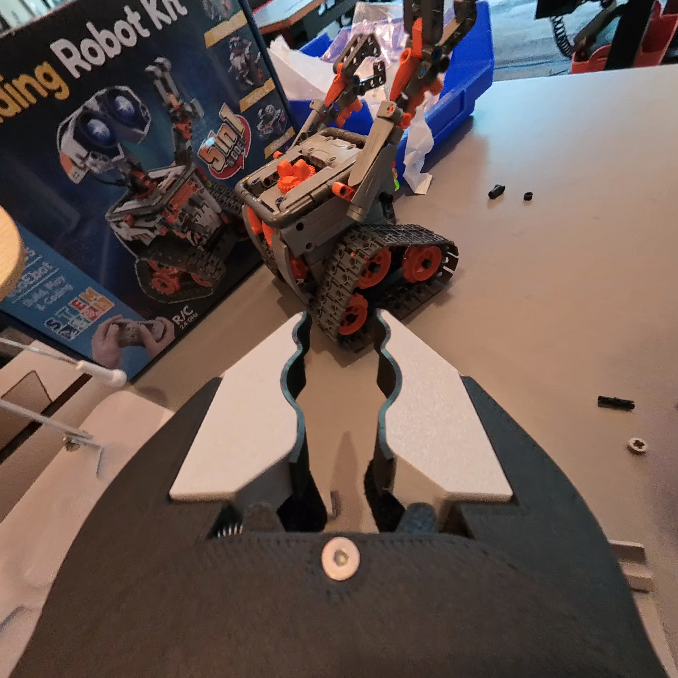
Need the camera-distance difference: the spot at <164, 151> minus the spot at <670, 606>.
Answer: The gap is 5.0 inches.
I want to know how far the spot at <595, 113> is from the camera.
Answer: The depth is 12.2 inches.
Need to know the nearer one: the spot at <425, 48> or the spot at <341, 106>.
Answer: The spot at <425, 48> is closest.
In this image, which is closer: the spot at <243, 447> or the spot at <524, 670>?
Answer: The spot at <524, 670> is closest.
